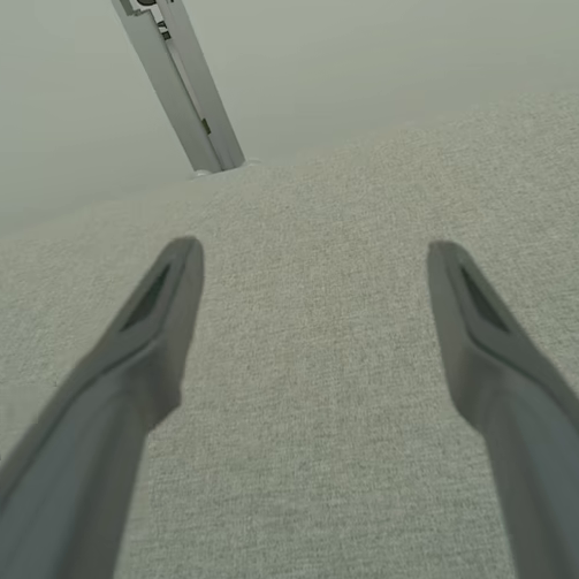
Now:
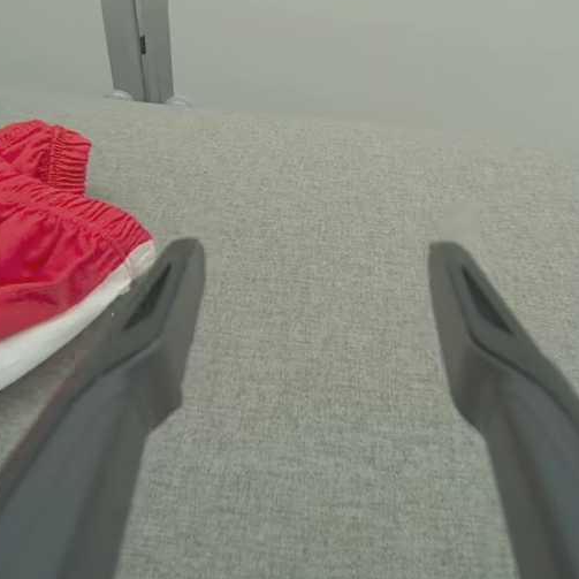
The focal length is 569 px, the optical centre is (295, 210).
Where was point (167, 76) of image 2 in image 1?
[234, 145]
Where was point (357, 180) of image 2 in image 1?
[412, 170]
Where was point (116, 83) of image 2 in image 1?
[195, 165]
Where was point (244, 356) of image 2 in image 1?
[358, 331]
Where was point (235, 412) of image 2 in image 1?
[362, 373]
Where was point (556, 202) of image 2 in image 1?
out of view
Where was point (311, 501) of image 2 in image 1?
[438, 417]
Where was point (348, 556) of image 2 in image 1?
[477, 447]
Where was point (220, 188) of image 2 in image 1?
[302, 215]
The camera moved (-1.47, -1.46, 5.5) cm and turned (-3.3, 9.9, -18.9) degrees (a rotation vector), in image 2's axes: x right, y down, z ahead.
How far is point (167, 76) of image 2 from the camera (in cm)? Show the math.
In image 1: (234, 145)
Lens distortion: small
Without the rotation = (234, 145) rotated by (3.3, -9.9, 18.9) degrees = (164, 76)
Shift in x = 164 - 167 = -3 px, too small to triangulate
Depth ~ 70.8 cm
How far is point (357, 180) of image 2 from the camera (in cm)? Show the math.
In image 1: (412, 170)
Lens distortion: small
Without the rotation = (412, 170) rotated by (3.3, -9.9, 18.9) degrees = (326, 162)
Shift in x = 326 - 357 = -31 px
Pixels from centre = 326 - 295 = 31 px
Depth = (focal length * move right - pixels from centre * move ahead) / shift = (569 * (-1.47) - 31 * 5.5) / (-31) = (-836.43 - 170.5) / (-31) = -1006.93 / (-31) = 32.5 cm
